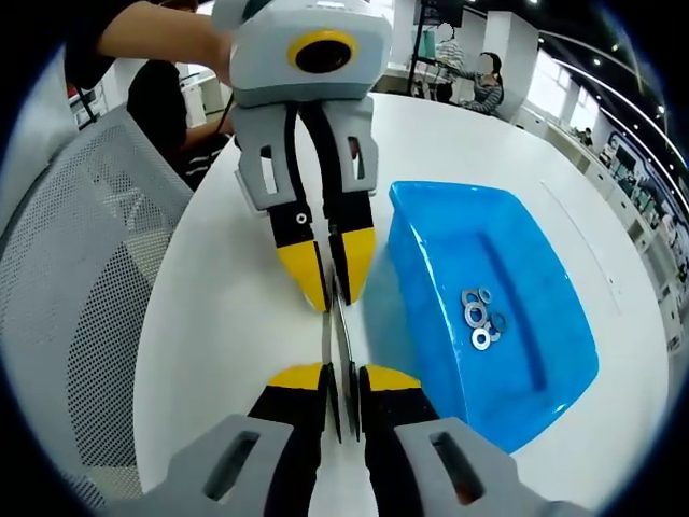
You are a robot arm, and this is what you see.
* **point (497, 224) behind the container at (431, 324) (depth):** 6.4 cm.
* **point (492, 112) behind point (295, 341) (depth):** 127.7 cm.
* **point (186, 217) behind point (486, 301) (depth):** 4.9 cm.
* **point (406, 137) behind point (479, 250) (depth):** 14.2 cm.
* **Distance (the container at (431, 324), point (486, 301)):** 7.2 cm.
